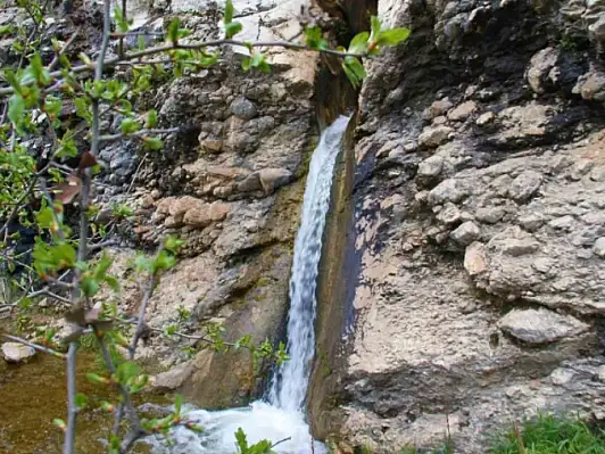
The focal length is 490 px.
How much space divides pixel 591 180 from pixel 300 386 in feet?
9.65

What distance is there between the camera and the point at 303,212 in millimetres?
6029

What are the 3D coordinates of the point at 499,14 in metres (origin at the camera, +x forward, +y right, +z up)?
(3.75, 1.54, 1.66)

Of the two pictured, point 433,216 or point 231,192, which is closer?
point 433,216

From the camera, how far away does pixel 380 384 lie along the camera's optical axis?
3.40 m

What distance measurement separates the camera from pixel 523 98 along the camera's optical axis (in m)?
3.59

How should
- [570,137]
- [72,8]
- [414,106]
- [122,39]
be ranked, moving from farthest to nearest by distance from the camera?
[72,8] → [414,106] → [570,137] → [122,39]

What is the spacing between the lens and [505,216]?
325 centimetres

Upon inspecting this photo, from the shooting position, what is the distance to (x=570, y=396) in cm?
265

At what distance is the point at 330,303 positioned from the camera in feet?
14.6

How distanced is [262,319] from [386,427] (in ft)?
7.82

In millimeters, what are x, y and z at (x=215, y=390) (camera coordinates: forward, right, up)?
(4935, -877, -1657)

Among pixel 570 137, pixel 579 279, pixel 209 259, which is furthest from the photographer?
pixel 209 259

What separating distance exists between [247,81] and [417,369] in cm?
467

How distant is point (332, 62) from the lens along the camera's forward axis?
6.23 meters

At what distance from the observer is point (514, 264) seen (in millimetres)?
3021

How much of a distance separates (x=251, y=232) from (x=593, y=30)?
161 inches

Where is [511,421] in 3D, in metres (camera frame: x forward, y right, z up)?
(2.78, 1.21, -1.13)

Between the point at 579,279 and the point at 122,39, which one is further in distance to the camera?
the point at 579,279

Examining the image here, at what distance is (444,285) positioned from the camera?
3500 mm

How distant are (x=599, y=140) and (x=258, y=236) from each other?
3885 mm

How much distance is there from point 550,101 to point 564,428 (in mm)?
2173

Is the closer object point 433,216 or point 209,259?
point 433,216
